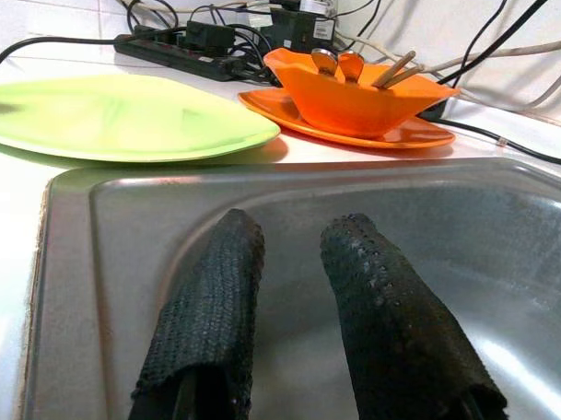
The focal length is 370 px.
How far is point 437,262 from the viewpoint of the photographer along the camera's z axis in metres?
0.330

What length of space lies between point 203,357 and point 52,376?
0.072 meters

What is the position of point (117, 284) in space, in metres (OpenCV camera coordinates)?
(-0.063, 0.028, 0.141)

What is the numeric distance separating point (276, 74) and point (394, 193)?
15.1 centimetres

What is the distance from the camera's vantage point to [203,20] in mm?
737

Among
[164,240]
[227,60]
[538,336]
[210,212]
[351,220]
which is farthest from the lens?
[227,60]

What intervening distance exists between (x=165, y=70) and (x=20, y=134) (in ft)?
1.190

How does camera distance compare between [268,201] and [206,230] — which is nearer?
[206,230]

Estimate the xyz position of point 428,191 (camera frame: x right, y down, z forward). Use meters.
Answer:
(0.121, -0.015, 0.305)

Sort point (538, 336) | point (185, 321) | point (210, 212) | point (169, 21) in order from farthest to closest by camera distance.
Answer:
point (169, 21)
point (538, 336)
point (210, 212)
point (185, 321)

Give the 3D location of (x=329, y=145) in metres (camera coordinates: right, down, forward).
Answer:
(0.044, -0.058, 0.339)

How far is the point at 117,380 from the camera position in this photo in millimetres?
104

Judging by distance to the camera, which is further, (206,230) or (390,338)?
(206,230)

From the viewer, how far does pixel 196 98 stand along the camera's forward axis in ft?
1.231

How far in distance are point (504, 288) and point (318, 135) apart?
0.709ft

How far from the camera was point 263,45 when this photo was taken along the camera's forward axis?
2.200 ft

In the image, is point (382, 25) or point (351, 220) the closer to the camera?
point (351, 220)

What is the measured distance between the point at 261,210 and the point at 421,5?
50.8cm

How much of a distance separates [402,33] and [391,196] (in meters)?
0.429

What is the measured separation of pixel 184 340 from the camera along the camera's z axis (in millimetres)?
60

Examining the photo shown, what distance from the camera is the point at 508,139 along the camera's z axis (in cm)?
44.0

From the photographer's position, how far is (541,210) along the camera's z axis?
31.1cm

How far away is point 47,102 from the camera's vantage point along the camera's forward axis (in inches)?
12.09
